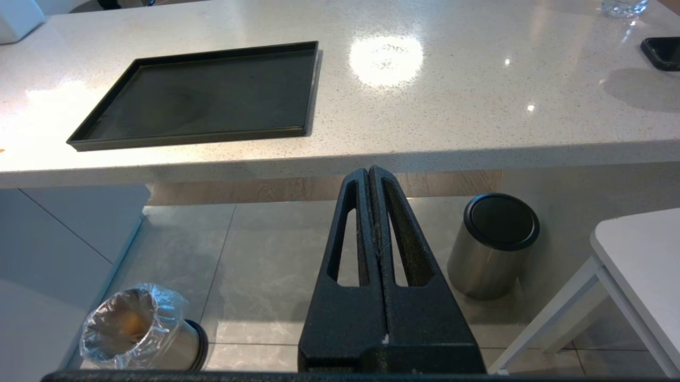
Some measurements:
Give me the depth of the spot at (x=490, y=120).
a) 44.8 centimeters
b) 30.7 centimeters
a
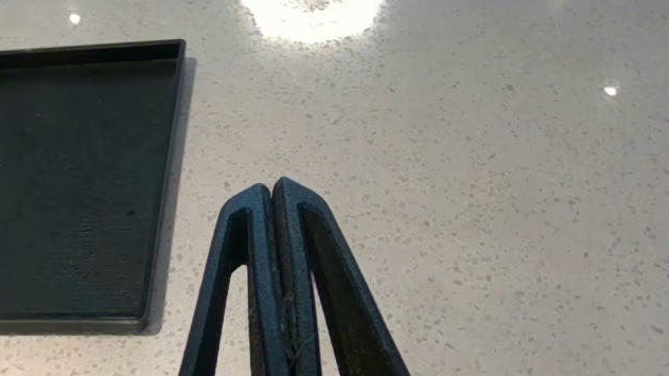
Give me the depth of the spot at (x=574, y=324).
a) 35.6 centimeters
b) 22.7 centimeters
a
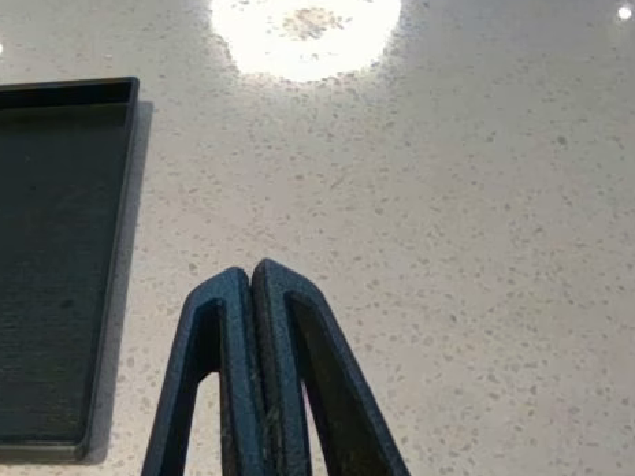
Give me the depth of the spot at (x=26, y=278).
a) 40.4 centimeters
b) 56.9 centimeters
a
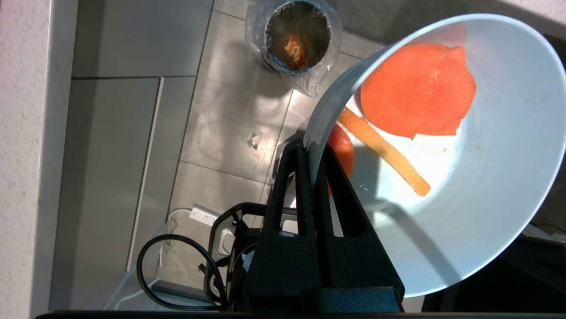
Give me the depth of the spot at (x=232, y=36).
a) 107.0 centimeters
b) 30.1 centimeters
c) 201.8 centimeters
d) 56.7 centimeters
a
